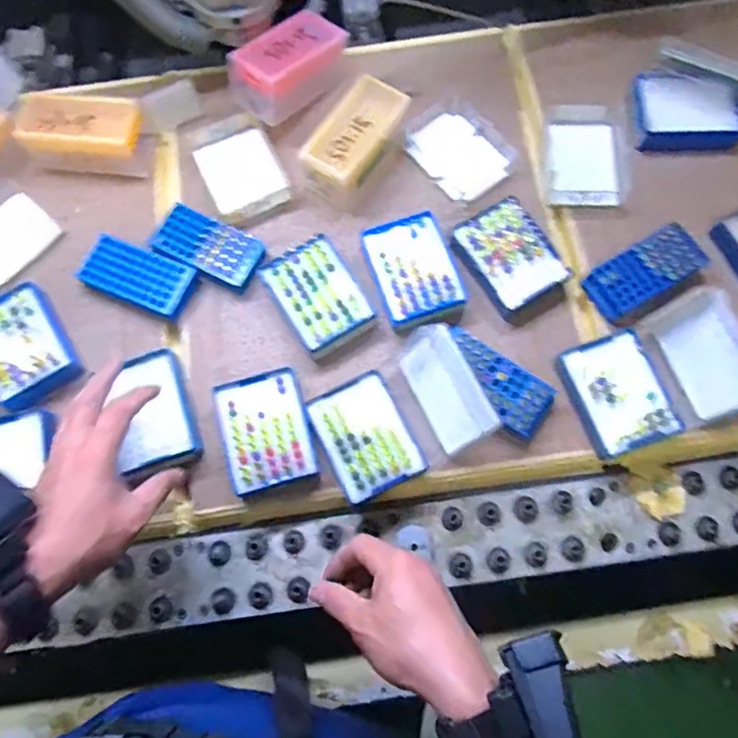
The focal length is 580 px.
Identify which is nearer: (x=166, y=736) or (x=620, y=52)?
(x=166, y=736)

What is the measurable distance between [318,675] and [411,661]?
23.6 cm

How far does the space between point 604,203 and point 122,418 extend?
1.686 ft

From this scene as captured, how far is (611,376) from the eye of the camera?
0.541 meters

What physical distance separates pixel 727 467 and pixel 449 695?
0.363 meters

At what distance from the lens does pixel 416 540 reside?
0.540 metres

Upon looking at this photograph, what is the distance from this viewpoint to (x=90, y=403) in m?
0.465

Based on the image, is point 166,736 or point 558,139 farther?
point 558,139

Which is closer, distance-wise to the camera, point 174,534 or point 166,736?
point 166,736

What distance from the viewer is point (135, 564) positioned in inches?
21.33

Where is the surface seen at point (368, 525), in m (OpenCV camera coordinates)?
(0.000, 0.148, 0.551)

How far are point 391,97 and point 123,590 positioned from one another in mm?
549

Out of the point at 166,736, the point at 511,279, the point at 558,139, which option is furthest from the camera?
the point at 558,139

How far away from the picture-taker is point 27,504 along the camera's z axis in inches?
15.42

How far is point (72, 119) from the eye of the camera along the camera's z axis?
0.624 meters

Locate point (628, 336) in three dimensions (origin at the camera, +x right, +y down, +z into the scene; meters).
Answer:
(0.248, -0.031, 0.556)

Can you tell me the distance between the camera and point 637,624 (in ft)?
1.923

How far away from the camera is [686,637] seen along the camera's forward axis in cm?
56.4

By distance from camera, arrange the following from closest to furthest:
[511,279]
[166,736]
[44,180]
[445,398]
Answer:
[166,736] < [445,398] < [511,279] < [44,180]

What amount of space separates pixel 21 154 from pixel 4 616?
485 millimetres

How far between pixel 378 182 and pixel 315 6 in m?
0.226

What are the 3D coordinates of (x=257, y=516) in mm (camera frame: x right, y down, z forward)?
(-105, 140, 550)

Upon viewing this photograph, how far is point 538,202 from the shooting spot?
62.3cm
